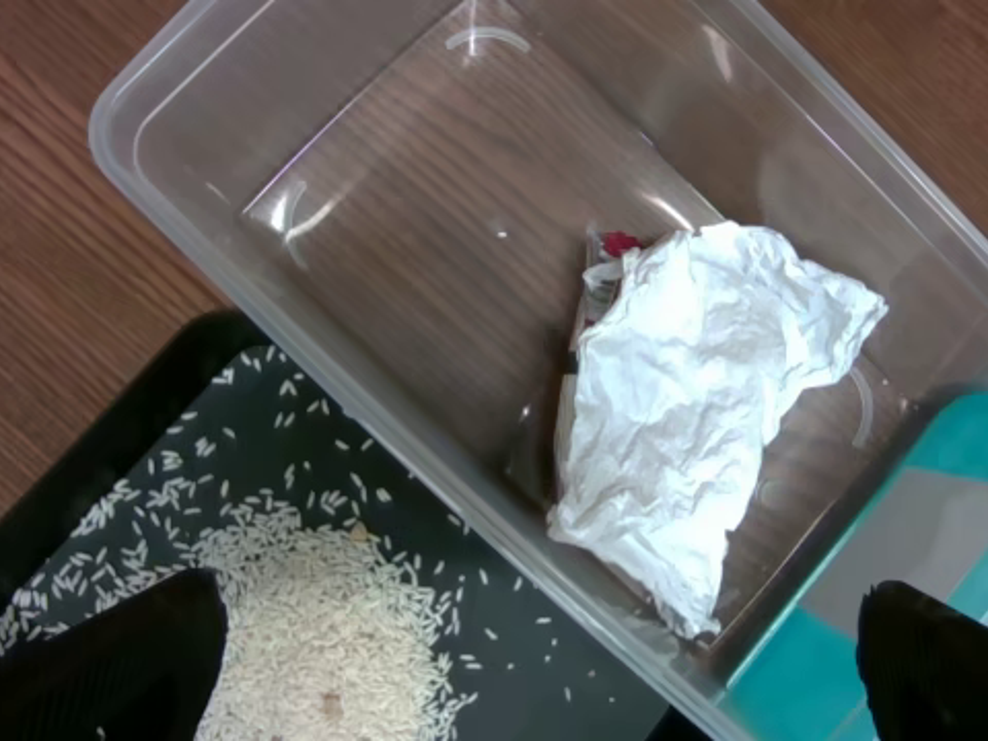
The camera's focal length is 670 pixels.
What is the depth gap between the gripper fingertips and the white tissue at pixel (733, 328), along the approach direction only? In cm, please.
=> 18.5 centimeters
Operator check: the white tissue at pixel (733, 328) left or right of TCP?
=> right
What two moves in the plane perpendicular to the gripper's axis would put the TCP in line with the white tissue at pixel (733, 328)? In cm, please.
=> right: 7.8 centimeters, then down: 3.3 centimeters
